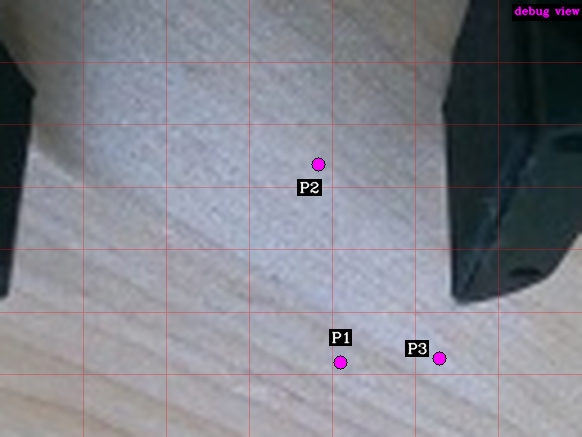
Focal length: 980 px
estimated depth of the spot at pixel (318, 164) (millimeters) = 112
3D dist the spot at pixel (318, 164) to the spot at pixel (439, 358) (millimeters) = 31
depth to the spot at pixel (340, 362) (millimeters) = 125
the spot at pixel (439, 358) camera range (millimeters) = 124
